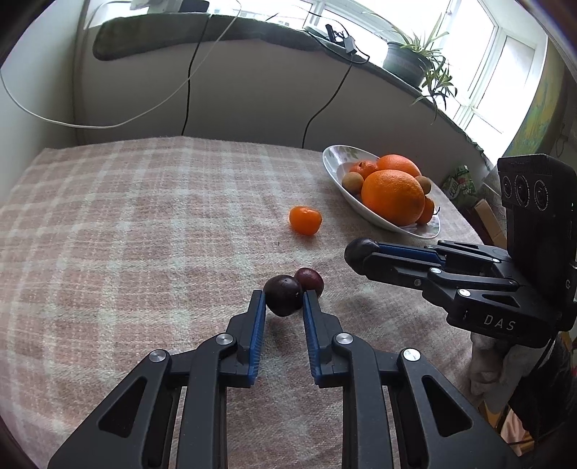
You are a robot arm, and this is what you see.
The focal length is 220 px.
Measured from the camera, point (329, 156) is 26.1 centimeters away.
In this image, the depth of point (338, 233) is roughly 21.2 centimeters.
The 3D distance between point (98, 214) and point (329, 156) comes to 26.2 centimeters.
